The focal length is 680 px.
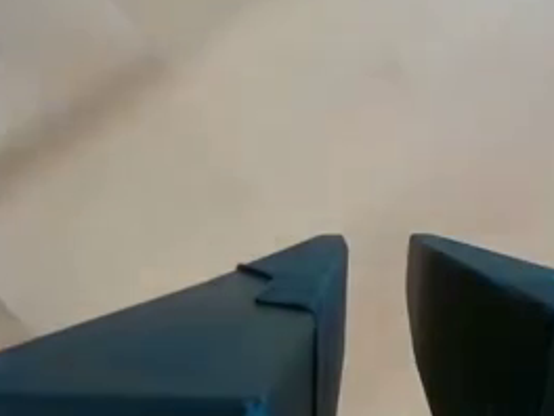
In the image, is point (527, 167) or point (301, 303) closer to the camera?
point (301, 303)

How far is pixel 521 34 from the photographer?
296mm

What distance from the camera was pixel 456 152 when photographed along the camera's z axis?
302 millimetres

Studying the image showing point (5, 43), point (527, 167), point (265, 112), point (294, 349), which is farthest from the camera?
point (527, 167)

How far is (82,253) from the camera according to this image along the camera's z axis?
0.268 metres

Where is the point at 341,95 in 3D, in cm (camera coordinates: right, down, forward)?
(2.7, -4.7, 28.0)

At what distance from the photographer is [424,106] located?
0.292 meters

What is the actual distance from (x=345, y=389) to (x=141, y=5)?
0.190m

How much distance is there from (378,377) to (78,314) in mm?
138

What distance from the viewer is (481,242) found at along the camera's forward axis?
1.041 feet

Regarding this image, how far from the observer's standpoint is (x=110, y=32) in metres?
0.249

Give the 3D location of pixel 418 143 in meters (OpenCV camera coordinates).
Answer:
(0.063, -0.028, 0.295)

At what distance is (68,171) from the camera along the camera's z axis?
258 millimetres

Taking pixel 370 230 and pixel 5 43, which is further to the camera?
pixel 370 230

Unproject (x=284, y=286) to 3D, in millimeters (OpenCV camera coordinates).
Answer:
(1, 9, 76)

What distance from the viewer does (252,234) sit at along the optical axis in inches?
11.21

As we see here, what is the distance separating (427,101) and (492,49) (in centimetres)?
3.9

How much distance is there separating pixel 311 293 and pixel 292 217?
21.3 cm

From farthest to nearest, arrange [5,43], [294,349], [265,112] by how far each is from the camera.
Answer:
[265,112]
[5,43]
[294,349]

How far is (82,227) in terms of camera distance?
0.870 feet

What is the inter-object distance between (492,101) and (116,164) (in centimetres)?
16.6

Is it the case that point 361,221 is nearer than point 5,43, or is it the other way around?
point 5,43

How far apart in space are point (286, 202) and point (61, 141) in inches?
3.61
